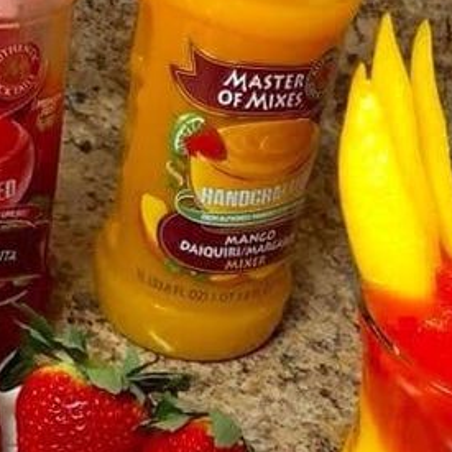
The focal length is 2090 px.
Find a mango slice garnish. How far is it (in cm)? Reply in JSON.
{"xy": [400, 173], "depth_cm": 54.8}
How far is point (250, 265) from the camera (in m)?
0.783
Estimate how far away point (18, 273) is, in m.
0.750
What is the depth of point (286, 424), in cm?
79.5
